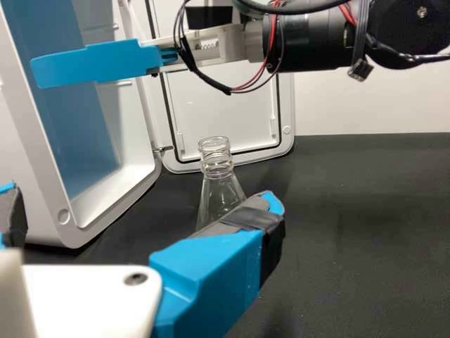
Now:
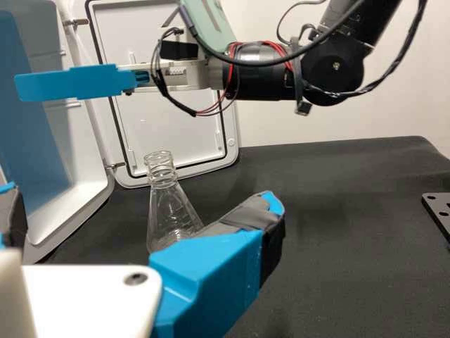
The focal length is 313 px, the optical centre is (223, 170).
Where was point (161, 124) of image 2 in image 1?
[212, 107]
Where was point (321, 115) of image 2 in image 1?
[394, 102]
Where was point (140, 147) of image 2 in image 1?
[189, 131]
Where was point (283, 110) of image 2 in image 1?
[348, 96]
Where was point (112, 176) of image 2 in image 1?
[159, 160]
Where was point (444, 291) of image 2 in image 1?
out of view
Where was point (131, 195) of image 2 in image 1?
[177, 181]
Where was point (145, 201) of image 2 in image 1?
[192, 188]
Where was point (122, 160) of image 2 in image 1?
[170, 144]
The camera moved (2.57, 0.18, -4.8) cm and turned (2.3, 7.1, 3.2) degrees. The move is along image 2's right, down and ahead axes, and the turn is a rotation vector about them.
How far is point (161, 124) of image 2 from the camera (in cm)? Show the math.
Match in image 1: (212, 107)
Lens distortion: small
Without the rotation = (212, 107) rotated by (-2.3, -7.1, -3.2) degrees = (170, 121)
Shift in x = 170 - 161 = 9 px, too small to triangulate
Depth by eye ~ 61.8 cm
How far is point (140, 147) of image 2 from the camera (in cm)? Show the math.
Match in image 1: (189, 131)
Lens distortion: small
Without the rotation = (189, 131) rotated by (-2.3, -7.1, -3.2) degrees = (147, 146)
Shift in x = 147 - 140 = 7 px, too small to triangulate
Depth by eye ~ 61.9 cm
